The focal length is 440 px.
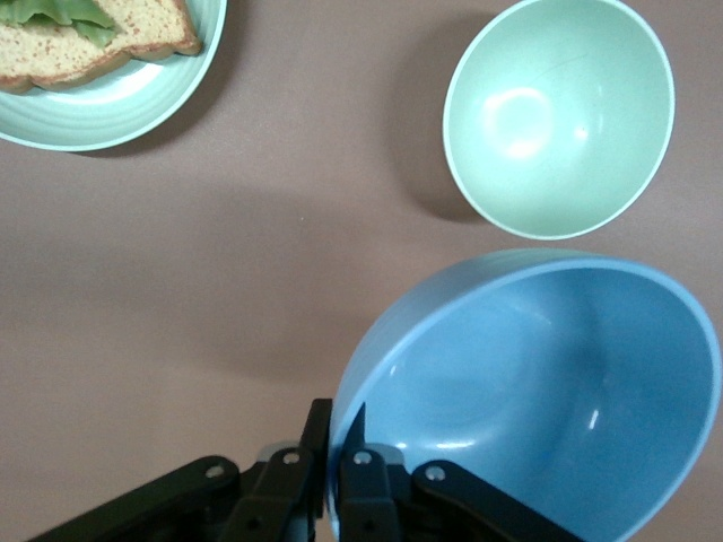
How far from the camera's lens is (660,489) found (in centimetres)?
15.1

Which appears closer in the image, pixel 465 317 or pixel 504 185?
pixel 465 317

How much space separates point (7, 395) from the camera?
32.1cm

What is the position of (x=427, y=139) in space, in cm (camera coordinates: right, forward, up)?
(4.3, 29.8, 9.3)

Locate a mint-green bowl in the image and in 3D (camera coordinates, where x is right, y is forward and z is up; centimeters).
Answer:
[559, 112], at (13.0, 29.1, 11.0)

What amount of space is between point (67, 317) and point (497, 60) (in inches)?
13.35

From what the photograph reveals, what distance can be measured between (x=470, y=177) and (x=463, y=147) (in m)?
0.021

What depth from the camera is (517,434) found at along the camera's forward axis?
18.8cm

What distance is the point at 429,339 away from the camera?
0.570 feet

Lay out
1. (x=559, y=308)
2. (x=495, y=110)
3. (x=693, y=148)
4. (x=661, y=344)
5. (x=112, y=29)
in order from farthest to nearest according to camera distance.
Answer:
(x=693, y=148) > (x=495, y=110) > (x=112, y=29) > (x=559, y=308) > (x=661, y=344)

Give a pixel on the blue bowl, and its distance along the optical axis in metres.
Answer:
[543,395], 0.185 metres

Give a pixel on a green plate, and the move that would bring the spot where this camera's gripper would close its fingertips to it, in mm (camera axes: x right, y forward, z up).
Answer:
[137,96], offset (-132, 108, 175)

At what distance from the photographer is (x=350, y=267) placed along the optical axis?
31.6cm

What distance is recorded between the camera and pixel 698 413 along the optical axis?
14.2 centimetres

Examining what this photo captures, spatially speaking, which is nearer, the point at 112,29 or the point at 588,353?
the point at 588,353

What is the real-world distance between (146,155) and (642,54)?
0.308 m

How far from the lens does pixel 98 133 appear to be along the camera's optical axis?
0.268m

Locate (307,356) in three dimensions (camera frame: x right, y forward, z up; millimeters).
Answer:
(-43, 329, -60)

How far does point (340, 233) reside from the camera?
30.9 cm

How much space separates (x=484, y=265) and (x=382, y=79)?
20.3 centimetres
